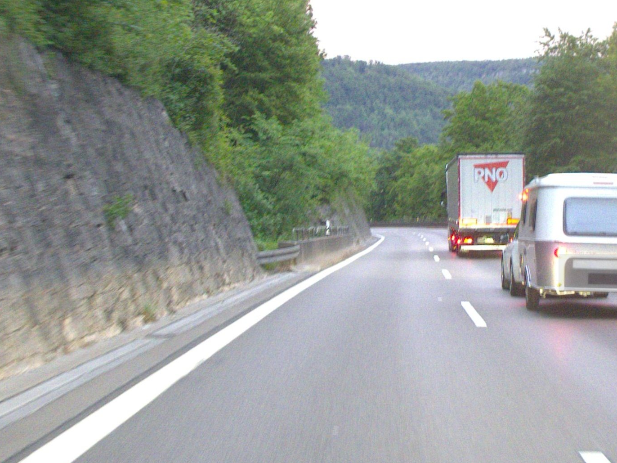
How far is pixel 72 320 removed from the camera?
16633mm

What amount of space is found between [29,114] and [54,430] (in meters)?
8.11

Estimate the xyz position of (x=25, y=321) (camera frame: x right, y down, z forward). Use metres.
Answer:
(-2.70, 0.85, 14.82)

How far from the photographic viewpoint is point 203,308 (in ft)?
81.9

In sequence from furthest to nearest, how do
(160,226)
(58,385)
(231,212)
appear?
(231,212)
(160,226)
(58,385)

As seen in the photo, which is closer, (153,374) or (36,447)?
(36,447)

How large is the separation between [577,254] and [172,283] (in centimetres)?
620

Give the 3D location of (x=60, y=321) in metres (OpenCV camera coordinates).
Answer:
(-2.58, 0.93, 16.16)

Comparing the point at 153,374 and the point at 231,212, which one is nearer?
the point at 153,374

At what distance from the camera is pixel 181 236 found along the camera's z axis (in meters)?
26.3

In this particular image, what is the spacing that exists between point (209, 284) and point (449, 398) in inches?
586

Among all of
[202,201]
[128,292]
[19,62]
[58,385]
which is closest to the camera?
[58,385]

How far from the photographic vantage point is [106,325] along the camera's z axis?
1816 cm

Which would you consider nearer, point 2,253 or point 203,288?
point 2,253

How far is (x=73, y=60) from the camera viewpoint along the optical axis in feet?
73.5

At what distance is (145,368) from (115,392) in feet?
7.09

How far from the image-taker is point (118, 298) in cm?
1947

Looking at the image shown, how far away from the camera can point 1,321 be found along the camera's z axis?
14.1 m

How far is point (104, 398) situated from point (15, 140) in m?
5.30

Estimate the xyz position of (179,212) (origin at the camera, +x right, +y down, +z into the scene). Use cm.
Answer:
(-226, -34, 2710)

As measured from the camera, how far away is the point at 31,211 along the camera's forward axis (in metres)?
16.7

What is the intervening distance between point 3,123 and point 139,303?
4.41m

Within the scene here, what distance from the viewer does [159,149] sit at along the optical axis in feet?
90.2
